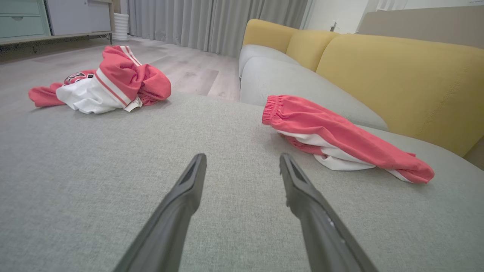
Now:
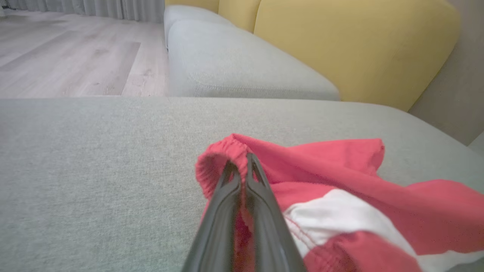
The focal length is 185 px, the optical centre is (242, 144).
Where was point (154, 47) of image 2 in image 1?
[228, 75]
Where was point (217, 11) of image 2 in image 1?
[286, 52]
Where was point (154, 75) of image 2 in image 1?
[226, 96]
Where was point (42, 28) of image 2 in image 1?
[151, 52]
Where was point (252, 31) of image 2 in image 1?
[315, 71]
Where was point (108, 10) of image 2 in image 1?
[197, 43]
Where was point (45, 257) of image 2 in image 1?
[213, 143]
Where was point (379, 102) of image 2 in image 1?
[428, 141]
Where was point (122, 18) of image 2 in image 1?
[206, 51]
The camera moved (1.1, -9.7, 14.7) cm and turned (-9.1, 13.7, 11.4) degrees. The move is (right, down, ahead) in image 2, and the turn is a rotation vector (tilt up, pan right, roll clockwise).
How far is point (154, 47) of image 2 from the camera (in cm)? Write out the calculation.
In image 1: (228, 75)
Lens distortion: small
Corrected for the turn = (228, 75) rotated by (9.1, -13.7, -11.4) degrees = (160, 43)
Parallax in x = 160 - 154 = 6 px, too small to triangulate
Depth ≈ 178.2 cm
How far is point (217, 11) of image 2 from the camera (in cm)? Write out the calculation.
In image 1: (286, 52)
Lens distortion: small
Corrected for the turn = (286, 52) rotated by (9.1, -13.7, -11.4) degrees = (220, 11)
Parallax in x = 220 - 217 = 3 px, too small to triangulate
Depth ≈ 225.2 cm
